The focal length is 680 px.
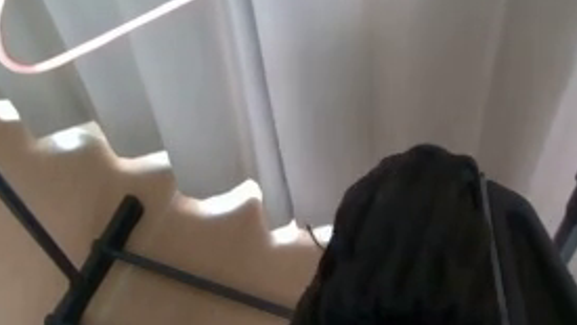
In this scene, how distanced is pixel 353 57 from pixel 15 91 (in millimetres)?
799

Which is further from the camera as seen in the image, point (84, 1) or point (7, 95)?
point (7, 95)

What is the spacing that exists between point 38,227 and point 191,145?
0.926 ft

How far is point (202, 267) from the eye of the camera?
1.355 meters

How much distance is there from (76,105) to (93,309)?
1.352ft

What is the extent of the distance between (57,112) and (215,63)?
52.8cm

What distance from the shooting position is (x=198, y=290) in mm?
1327

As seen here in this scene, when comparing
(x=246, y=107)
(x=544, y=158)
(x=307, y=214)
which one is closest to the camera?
(x=544, y=158)

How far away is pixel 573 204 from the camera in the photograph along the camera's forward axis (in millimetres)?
492

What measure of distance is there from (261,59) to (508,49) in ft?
1.085

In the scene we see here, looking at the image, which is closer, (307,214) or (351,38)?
(351,38)

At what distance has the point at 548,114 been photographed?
2.660 feet

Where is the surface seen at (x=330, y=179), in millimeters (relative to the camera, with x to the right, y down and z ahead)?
(75, 30, 1186)

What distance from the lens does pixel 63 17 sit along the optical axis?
45.06 inches

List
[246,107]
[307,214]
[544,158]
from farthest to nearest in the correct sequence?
[307,214]
[246,107]
[544,158]

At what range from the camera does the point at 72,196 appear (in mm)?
1476

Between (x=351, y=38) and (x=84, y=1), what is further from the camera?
(x=84, y=1)

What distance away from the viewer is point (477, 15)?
0.784 metres

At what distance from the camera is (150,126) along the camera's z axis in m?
1.340

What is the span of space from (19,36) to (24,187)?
1.160ft

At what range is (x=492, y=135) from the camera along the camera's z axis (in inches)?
37.18

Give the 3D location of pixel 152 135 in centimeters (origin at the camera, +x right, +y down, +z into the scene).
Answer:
(-25.0, -4.8, 137.0)

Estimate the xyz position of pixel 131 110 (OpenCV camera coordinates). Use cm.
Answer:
(-27.4, -9.0, 131.1)
